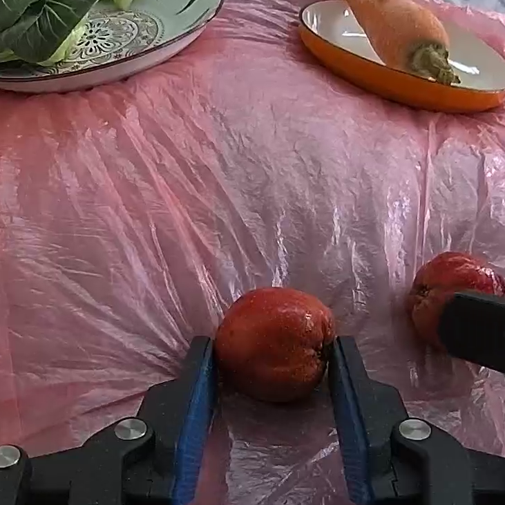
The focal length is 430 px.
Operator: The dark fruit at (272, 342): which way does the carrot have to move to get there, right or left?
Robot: Left.
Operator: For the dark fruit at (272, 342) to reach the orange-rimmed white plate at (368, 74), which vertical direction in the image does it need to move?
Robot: Up.
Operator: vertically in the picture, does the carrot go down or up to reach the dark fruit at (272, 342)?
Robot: Down.
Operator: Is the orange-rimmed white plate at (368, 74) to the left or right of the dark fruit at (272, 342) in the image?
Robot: Right.
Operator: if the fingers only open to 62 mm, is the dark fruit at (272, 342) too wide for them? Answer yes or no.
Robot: No.
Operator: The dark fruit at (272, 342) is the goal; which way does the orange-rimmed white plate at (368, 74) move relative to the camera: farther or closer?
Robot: Closer.
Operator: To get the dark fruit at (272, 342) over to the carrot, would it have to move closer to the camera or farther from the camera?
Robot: Farther.
